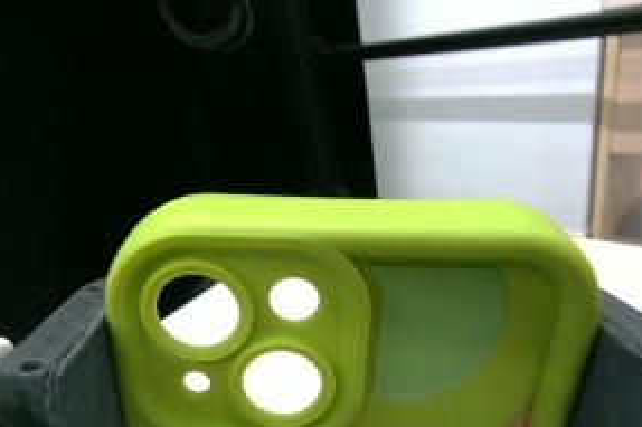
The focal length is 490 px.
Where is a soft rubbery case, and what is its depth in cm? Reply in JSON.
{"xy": [359, 419], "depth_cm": 8.4}
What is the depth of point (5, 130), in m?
1.060
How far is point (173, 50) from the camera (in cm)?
132.4
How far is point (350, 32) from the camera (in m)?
1.345
